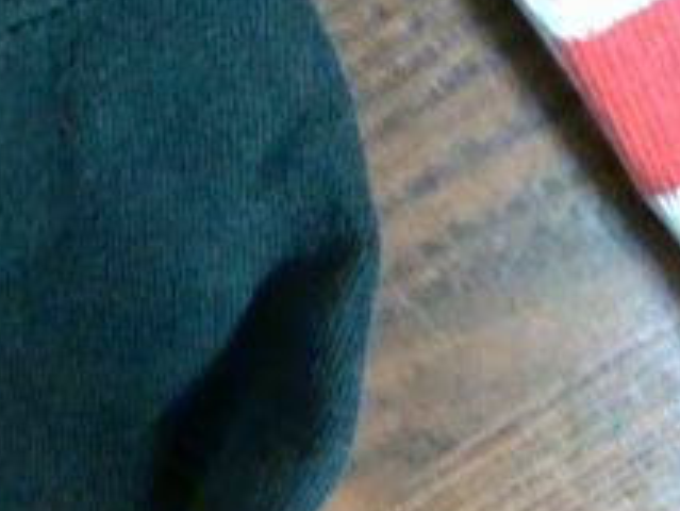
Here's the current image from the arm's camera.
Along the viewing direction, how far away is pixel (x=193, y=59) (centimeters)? 8.9 cm
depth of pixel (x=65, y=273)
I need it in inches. 3.6 in
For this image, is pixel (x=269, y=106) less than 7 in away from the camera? yes
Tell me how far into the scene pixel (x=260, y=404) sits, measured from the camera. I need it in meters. 0.094 m
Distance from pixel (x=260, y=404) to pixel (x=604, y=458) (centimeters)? 3.1 cm
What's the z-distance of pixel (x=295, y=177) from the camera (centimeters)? 9.1 cm
